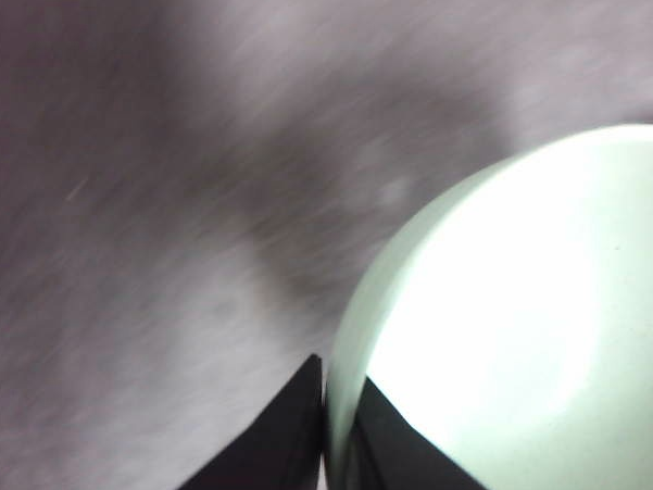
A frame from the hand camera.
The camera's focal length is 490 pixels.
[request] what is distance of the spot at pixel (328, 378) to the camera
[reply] 4.0 inches
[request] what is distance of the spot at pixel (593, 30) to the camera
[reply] 10.4 inches
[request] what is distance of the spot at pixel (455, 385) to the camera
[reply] 5.8 inches
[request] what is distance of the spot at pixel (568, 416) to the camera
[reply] 6.2 inches
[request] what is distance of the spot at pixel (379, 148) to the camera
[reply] 8.3 inches
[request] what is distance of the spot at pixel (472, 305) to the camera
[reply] 5.9 inches
